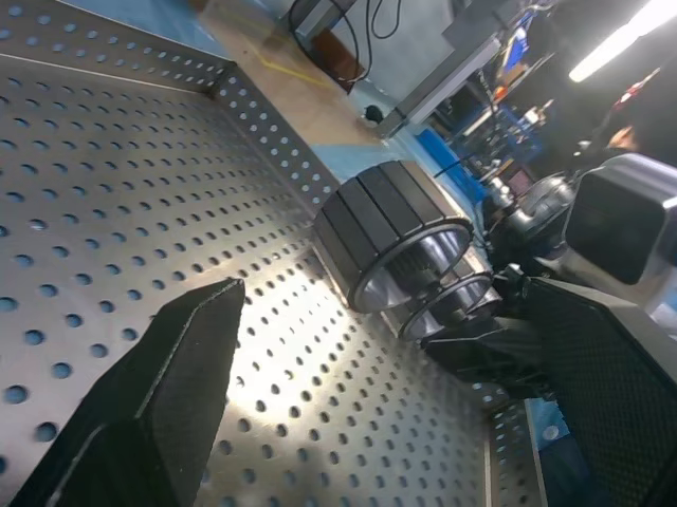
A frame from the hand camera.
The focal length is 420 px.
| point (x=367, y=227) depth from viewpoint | 14.1 cm |
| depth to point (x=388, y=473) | 22.3 cm |
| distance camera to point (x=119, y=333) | 16.2 cm |
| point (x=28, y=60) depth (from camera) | 22.7 cm |
